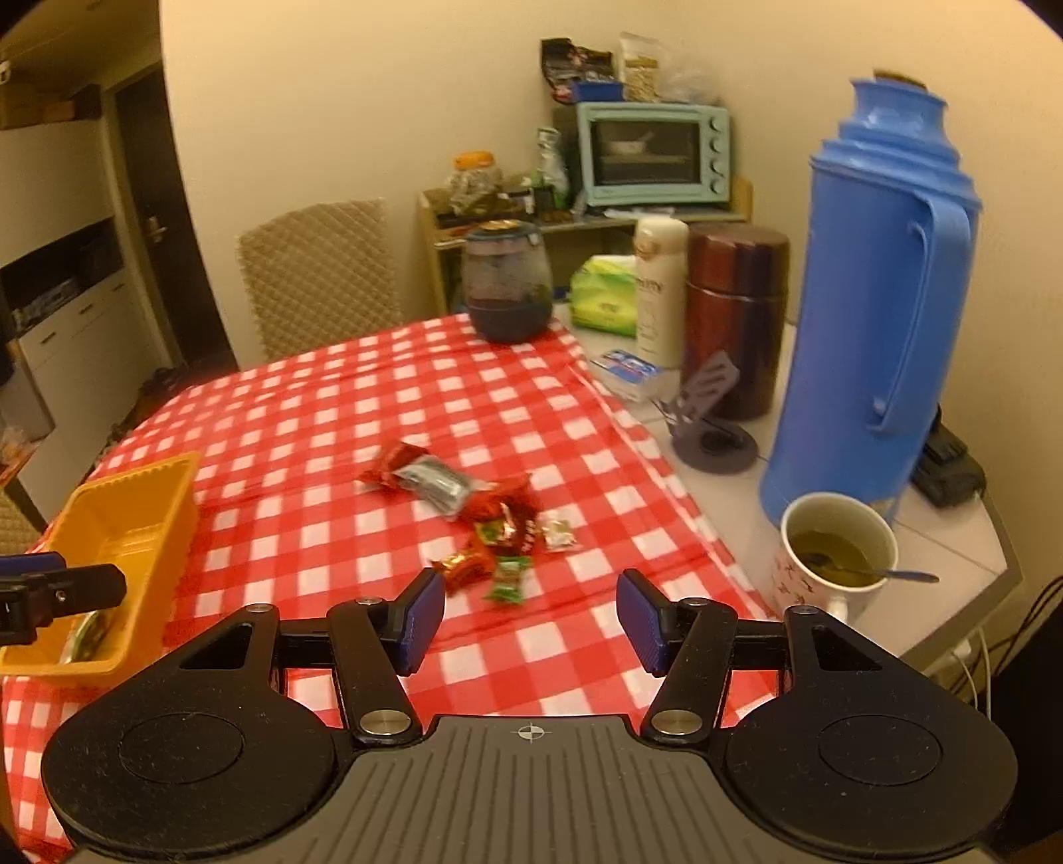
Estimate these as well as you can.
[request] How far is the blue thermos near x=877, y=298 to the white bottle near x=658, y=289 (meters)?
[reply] Around 0.333 meters.
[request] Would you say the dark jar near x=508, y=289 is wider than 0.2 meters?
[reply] No.
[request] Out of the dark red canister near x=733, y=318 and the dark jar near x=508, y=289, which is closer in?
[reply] The dark red canister.
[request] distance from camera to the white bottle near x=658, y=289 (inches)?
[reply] Around 21.5 inches.
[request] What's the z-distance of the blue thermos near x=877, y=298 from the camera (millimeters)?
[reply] Around 234 millimeters.
